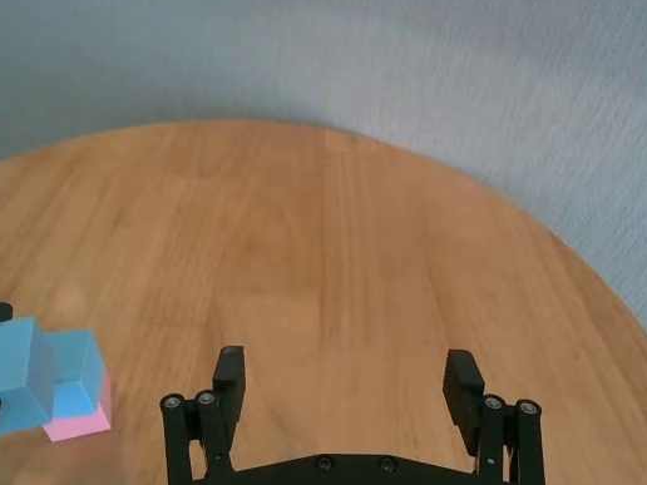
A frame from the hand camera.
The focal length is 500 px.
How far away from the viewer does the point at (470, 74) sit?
435 mm

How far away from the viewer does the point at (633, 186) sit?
421 mm

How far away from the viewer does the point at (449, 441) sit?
280 mm

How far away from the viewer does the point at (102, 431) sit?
267 mm

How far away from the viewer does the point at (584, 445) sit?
285 mm

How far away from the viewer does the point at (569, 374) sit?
320 mm

